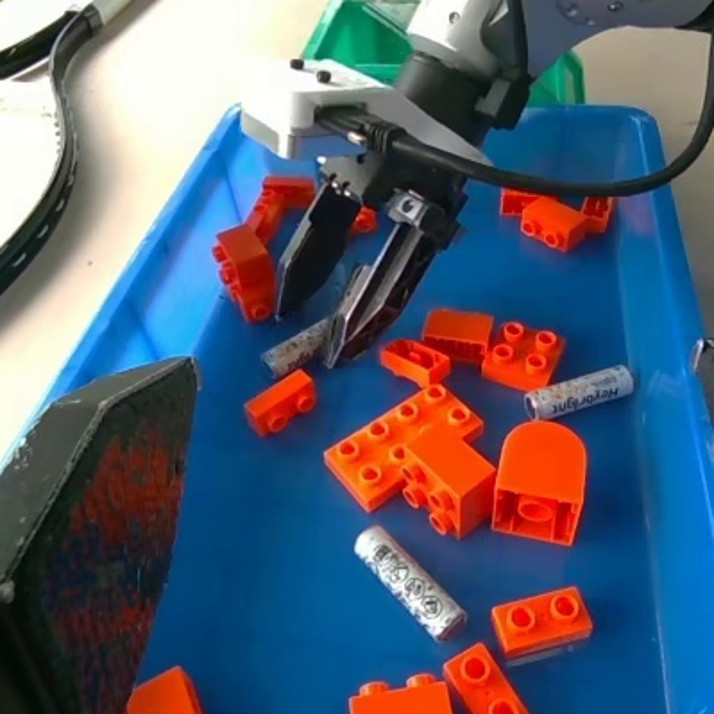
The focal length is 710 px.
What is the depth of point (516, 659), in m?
0.228
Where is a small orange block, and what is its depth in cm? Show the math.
Location: (498, 711)
Endpoints: (468, 713), (510, 688)
Apparent span = √((510 - 468)² + (713 - 688)²) = 49 px
Physical span ≈ 1.4 cm
Distance from the camera = focal length × physical span / apparent span = 710 × 1.4 / 49 = 20.3 cm
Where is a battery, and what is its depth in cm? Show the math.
Location: (407, 580)
Endpoints: (359, 535), (455, 631)
Apparent span = √((455 - 359)² + (631 - 535)²) = 136 px
Physical span ≈ 4.6 cm
Distance from the camera = focal length × physical span / apparent span = 710 × 4.6 / 136 = 24.0 cm
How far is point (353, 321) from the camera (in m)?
0.302
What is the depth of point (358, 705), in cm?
20.9
